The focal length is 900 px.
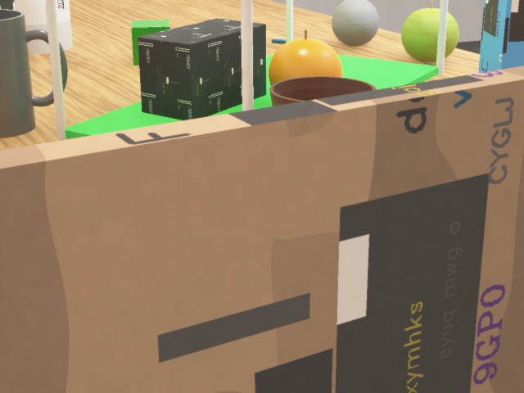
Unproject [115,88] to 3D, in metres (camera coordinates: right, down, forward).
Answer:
(-0.170, -0.126, 1.055)

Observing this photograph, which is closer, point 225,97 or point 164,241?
point 164,241

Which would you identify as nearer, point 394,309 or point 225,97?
point 394,309

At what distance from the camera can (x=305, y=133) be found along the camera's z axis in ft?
1.181

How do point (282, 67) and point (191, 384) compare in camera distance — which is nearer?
point (191, 384)

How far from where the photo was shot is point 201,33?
3.001 ft

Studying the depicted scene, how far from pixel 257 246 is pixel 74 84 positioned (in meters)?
0.759

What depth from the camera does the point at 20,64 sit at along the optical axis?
86.8 centimetres

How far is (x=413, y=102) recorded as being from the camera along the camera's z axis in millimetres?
384

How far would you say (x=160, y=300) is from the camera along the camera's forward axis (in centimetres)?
34.9

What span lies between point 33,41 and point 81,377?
37.96 inches

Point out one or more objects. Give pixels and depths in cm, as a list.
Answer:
- mug [19, 74]: 86.8 cm
- box [198, 69]: 88.3 cm

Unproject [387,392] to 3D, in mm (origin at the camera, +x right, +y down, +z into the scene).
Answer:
(60, 94, 431)

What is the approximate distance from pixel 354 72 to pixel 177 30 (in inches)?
10.07

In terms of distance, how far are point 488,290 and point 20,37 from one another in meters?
0.574

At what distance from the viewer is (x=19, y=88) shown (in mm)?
872

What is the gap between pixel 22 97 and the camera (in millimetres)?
878

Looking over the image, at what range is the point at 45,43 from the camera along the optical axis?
1237 millimetres
